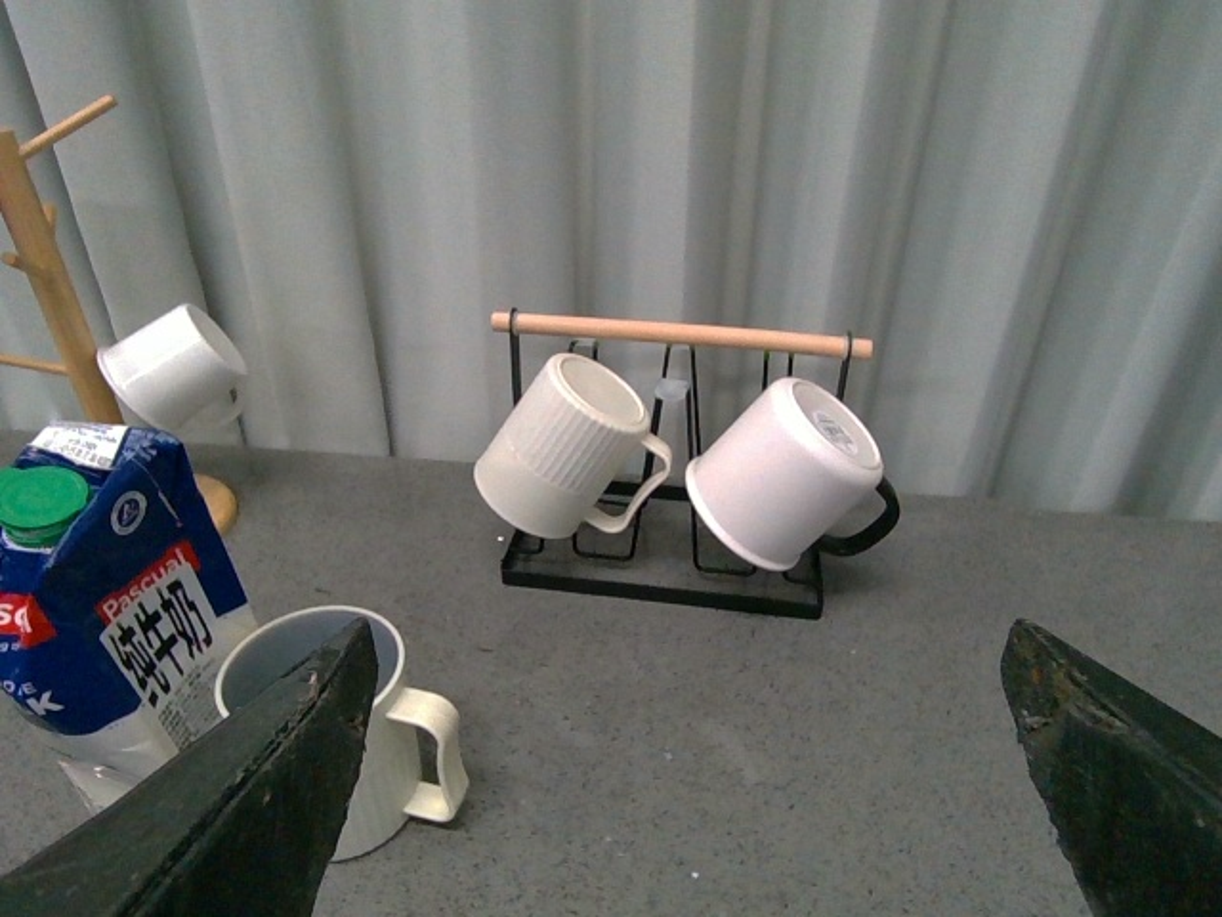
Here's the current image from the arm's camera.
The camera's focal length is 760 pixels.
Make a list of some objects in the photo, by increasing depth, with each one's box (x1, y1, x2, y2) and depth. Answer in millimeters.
blue milk carton: [0, 424, 256, 810]; 292 mm
white mug: [214, 606, 470, 862]; 360 mm
white mug: [685, 378, 899, 571]; 430 mm
white mug: [474, 353, 672, 539]; 461 mm
wooden mug tree: [0, 96, 237, 533]; 462 mm
white mug: [97, 304, 248, 430]; 519 mm
gray curtain: [0, 0, 1222, 520]; 541 mm
black metal mug rack: [500, 311, 899, 619]; 578 mm

